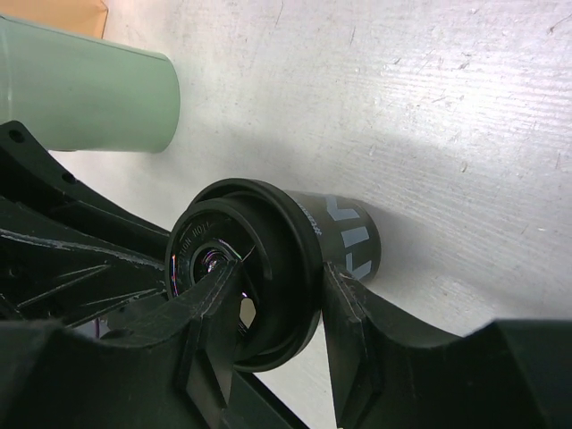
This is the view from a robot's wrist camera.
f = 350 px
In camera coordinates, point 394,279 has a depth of 8.4 inches.
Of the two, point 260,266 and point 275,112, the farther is point 275,112.
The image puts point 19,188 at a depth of 7.2 inches.
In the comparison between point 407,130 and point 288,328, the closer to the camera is point 288,328.
